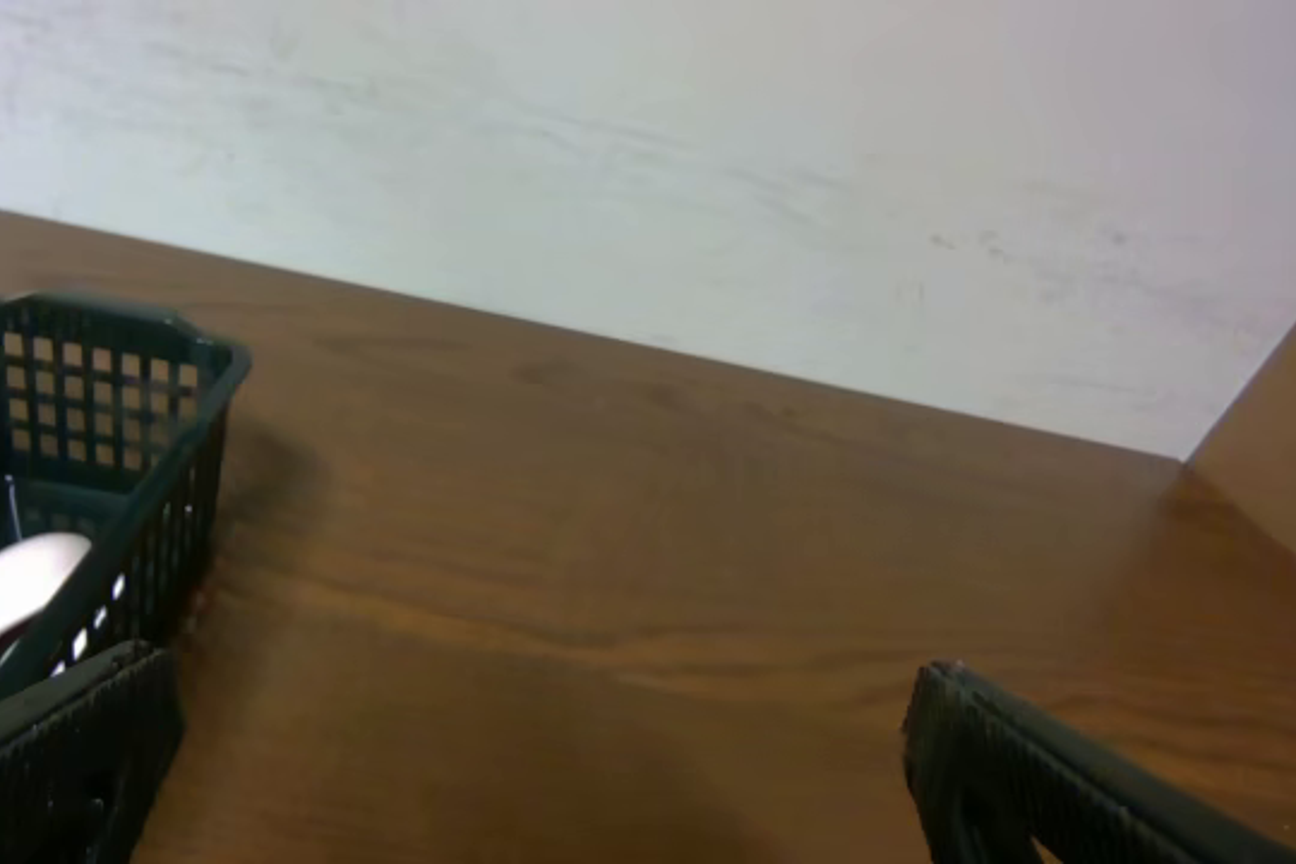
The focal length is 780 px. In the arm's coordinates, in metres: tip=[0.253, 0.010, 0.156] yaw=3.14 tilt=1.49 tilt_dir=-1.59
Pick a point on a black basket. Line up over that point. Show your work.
Black basket: pixel (6, 421)
Where the gripper would land: below the image
Gap right in the image ≈ -0.214 m
Gap up in the image ≈ 0.225 m
Image right, in the arm's axes = (cos(yaw), sin(yaw)) = (cos(3.14), sin(3.14)) = (-1.000, 0.002)
Image up, in the arm's axes = (-sin(yaw), cos(yaw)) = (-0.002, -1.000)
Move = gap right · image right + gap up · image up = -0.214 · (-1.000, 0.002) + 0.225 · (-0.002, -1.000) = (0.214, -0.225) m
Goal = tip + move = (0.253, 0.010) + (0.214, -0.225) = (0.467, -0.215) m
Distance to move = √(0.214² + (-0.225)²) = 0.311 m
Lined up already (within 0.02 m)? 0.311 ≥ 0.02, so no
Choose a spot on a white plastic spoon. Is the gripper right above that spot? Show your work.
White plastic spoon: pixel (18, 579)
Where the gripper would land: below the image
Gap right in the image ≈ -0.174 m
Gap up in the image ≈ 0.156 m
Image right, in the arm's axes = (cos(yaw), sin(yaw)) = (cos(3.14), sin(3.14)) = (-1.000, 0.002)
Image up, in the arm's axes = (-sin(yaw), cos(yaw)) = (-0.002, -1.000)
Move = gap right · image right + gap up · image up = -0.174 · (-1.000, 0.002) + 0.156 · (-0.002, -1.000) = (0.174, -0.156) m
Goal = tip + move = (0.253, 0.010) + (0.174, -0.156) = (0.427, -0.146) m
Distance to move = √(0.174² + (-0.156)²) = 0.234 m
Lined up (within 0.02 m)? 0.234 ≥ 0.02, so no
